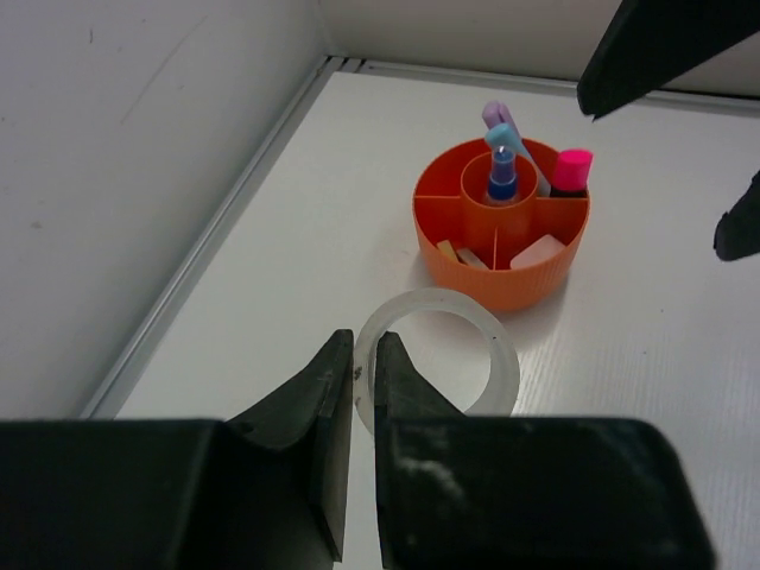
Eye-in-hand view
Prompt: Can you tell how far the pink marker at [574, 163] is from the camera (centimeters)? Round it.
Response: 35cm, roughly.

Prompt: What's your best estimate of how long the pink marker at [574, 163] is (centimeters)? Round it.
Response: Estimated 4cm.

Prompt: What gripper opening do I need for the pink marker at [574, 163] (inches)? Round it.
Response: I'd say 1in.

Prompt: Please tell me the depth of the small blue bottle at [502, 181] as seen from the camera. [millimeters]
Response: 349mm, roughly.

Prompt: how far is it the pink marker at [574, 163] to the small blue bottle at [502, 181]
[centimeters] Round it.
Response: It comes to 6cm.

